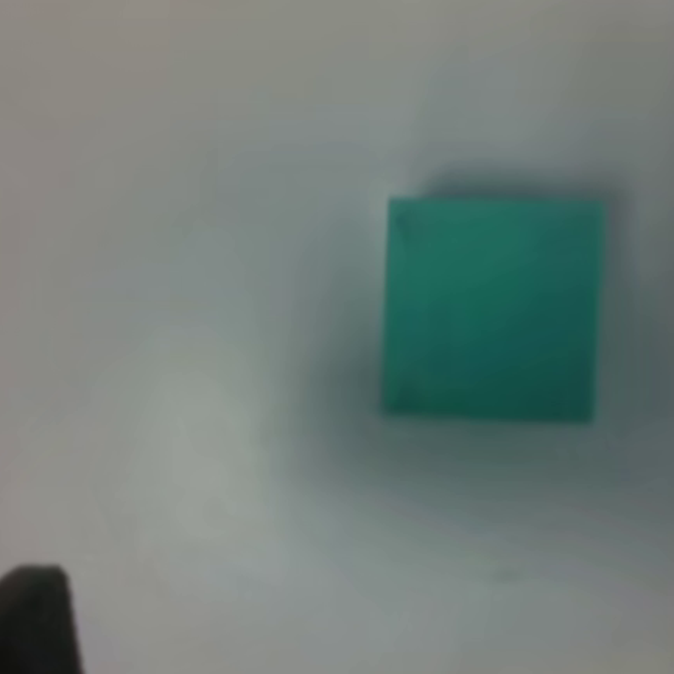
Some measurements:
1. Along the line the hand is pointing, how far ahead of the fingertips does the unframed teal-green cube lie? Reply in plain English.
2.9 inches forward.
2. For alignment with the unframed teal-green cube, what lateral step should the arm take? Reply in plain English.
0.8 inches to the right to line up with the unframed teal-green cube.
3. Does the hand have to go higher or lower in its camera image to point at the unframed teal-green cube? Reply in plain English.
Up, in the camera frame.
